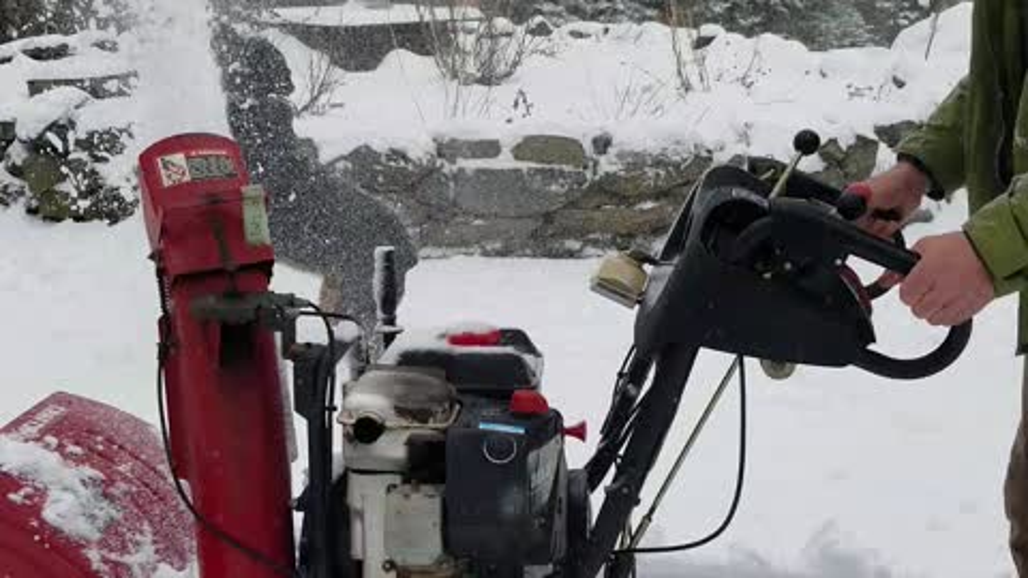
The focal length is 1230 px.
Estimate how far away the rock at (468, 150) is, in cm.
580.1
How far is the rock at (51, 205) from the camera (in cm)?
618.0
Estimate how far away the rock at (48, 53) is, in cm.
726.2
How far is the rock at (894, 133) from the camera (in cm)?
617.2
